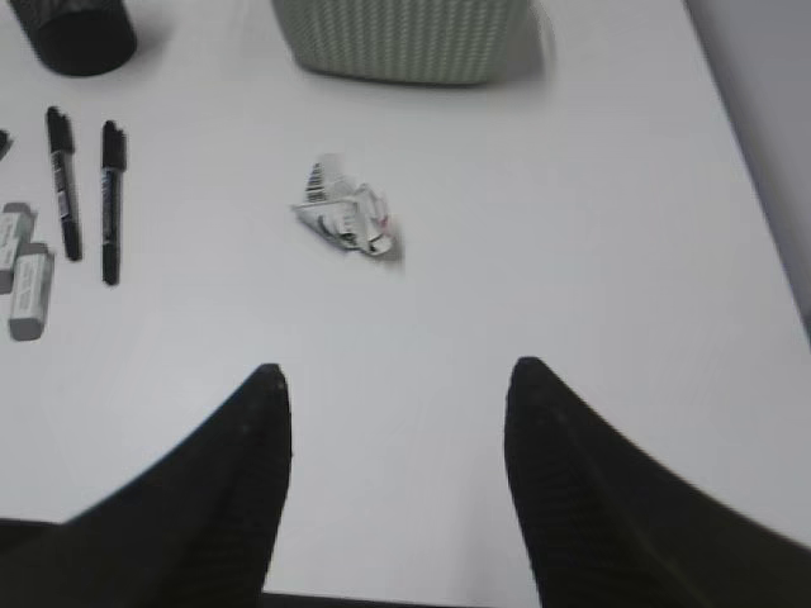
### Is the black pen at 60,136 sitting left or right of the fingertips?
To grasp the black pen at 60,136, the jaws have to slide left.

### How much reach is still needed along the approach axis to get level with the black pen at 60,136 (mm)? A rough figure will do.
Measured along the approach axis, the fingertips are short of the black pen at 60,136 by 352 millimetres.

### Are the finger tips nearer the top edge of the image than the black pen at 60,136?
No.

